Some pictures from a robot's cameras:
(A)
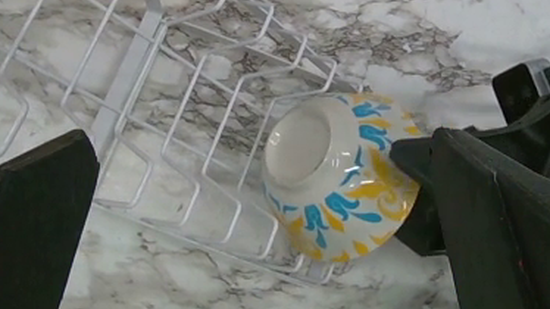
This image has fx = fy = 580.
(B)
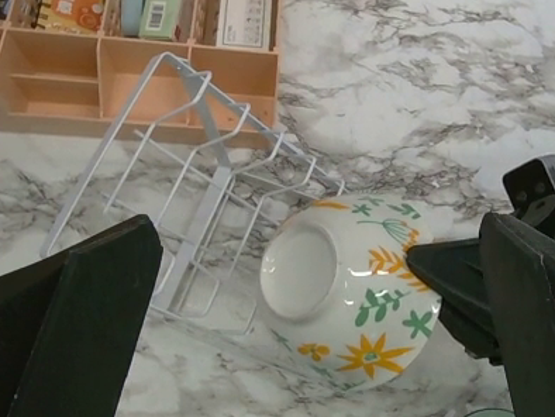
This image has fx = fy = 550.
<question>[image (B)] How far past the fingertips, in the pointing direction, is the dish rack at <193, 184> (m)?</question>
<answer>0.250</answer>
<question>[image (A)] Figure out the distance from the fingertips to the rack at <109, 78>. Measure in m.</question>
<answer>0.342</answer>
